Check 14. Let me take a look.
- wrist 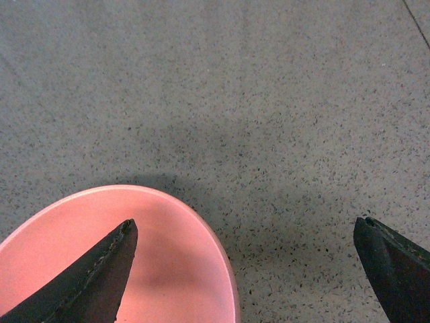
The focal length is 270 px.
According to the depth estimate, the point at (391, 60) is 26.9 cm from the camera.
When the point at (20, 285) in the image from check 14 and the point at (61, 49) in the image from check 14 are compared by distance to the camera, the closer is the point at (20, 285) in the image from check 14.
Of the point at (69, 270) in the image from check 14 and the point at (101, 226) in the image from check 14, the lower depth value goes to the point at (69, 270) in the image from check 14.
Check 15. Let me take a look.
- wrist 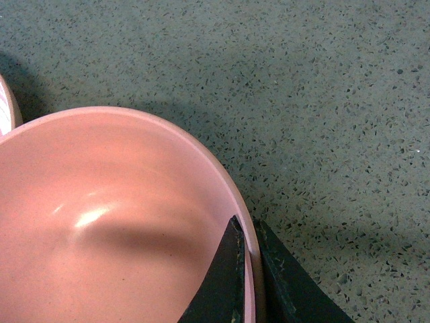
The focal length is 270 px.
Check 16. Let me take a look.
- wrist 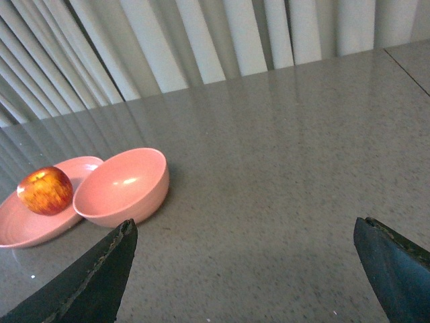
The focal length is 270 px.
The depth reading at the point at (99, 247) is 8.0 cm.
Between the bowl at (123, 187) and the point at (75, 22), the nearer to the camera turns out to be the bowl at (123, 187).
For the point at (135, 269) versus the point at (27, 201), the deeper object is the point at (27, 201).
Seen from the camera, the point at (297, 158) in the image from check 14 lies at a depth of 21.9 cm.
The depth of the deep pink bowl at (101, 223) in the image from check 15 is 14.1 cm.
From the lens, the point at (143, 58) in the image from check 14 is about 29.6 cm away.
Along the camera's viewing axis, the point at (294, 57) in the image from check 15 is 17.0 cm out.
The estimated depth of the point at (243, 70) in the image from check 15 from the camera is 17.2 cm.
